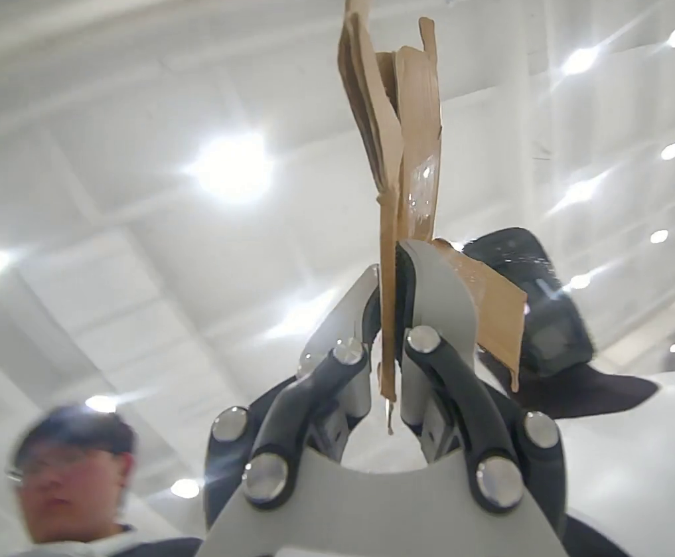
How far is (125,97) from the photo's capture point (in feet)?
10.021

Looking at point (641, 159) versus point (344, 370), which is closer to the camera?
point (344, 370)

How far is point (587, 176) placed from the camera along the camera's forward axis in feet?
12.977

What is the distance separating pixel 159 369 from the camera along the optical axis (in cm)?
383.0

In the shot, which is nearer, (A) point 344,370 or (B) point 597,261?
(A) point 344,370

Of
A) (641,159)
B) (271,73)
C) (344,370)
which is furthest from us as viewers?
(641,159)

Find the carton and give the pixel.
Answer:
[402, 125]

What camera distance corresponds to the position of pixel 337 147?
3.395 m

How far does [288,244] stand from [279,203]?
459 mm

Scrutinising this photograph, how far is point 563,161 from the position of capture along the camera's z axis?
3.865m

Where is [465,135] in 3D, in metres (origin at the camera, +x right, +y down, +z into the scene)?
(1.576, -1.740, 3.637)

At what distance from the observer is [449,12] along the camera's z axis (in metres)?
3.034

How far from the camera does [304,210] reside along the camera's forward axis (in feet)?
11.977

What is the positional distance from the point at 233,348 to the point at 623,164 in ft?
18.847

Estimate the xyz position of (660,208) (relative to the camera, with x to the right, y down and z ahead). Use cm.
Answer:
(498.7, -106.7, 420.2)

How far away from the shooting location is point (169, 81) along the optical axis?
10.030 ft

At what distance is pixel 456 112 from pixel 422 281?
13.680ft

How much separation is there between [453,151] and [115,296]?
4.124m
